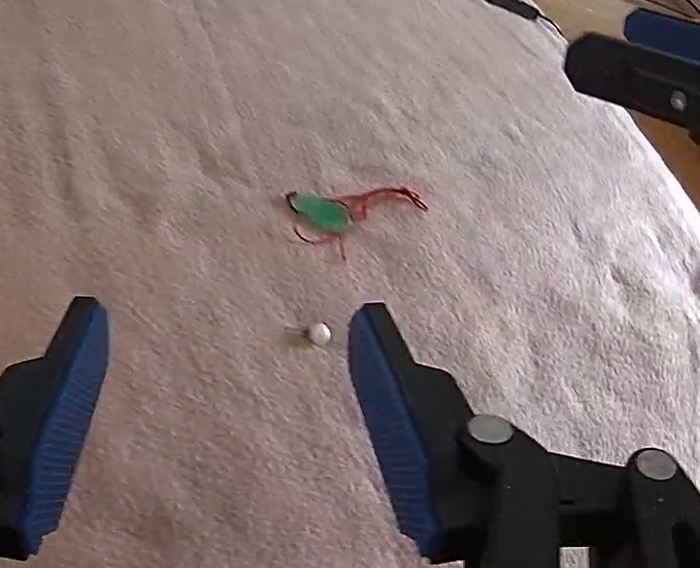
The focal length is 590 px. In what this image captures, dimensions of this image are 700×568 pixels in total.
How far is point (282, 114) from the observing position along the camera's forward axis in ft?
1.039

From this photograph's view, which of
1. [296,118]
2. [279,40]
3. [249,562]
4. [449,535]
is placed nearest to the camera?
[449,535]

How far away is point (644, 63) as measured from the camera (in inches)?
5.76

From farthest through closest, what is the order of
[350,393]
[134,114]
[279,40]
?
[279,40] > [134,114] > [350,393]

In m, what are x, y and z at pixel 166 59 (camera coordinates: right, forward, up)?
(-0.101, 0.303, 0.125)

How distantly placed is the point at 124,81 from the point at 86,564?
0.772ft

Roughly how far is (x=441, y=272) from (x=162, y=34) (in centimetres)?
21.0

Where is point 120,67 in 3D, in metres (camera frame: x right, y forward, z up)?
(-0.121, 0.284, 0.114)

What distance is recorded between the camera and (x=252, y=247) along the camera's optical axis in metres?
0.262

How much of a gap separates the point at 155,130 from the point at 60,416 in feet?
0.723

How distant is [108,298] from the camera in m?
0.218

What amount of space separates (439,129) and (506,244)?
3.50 inches

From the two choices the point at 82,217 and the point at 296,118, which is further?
the point at 296,118

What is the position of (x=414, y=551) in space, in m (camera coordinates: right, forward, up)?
(0.030, 0.223, -0.109)

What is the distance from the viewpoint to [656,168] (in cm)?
48.9

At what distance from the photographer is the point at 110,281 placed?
22.3cm

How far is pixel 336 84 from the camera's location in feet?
1.149

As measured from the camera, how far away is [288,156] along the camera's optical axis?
0.989 ft

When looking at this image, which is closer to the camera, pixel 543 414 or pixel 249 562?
pixel 249 562

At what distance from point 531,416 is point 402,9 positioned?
335mm

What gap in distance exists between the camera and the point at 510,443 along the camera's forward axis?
8.4cm

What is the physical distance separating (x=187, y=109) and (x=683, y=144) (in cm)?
150.5

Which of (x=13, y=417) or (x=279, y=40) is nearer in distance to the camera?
(x=13, y=417)
